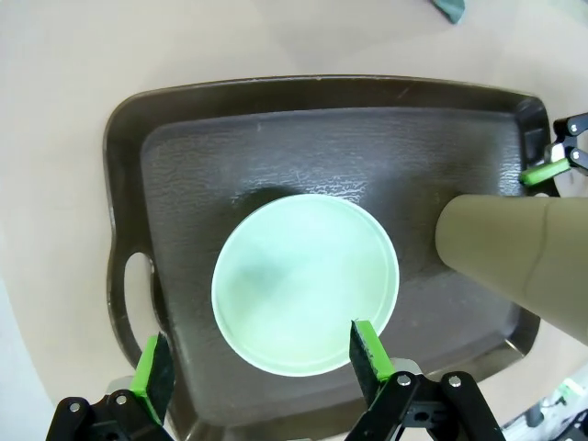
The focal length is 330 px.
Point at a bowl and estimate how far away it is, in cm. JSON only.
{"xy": [306, 282], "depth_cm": 23.8}
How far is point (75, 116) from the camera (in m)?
0.201
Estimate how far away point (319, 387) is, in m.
0.267
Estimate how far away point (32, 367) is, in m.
0.219
